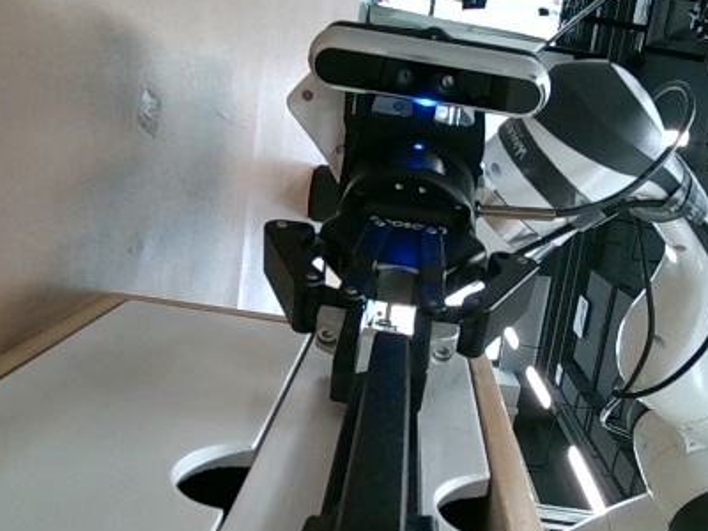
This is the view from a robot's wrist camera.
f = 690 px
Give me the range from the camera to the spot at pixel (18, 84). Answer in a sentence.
The distance from the camera to the spot at pixel (18, 84) is 272 mm.

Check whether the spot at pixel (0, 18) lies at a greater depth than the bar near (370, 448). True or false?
true

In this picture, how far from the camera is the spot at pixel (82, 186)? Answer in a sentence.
The distance from the camera to the spot at pixel (82, 186) comes out to 334 mm.

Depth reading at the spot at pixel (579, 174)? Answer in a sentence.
From the viewpoint of this photo, the spot at pixel (579, 174) is 446 mm away.

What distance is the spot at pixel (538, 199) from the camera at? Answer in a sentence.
The spot at pixel (538, 199) has a depth from the camera of 460 mm.

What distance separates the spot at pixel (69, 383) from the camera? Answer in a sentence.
In this image, the depth of the spot at pixel (69, 383) is roughly 269 mm.

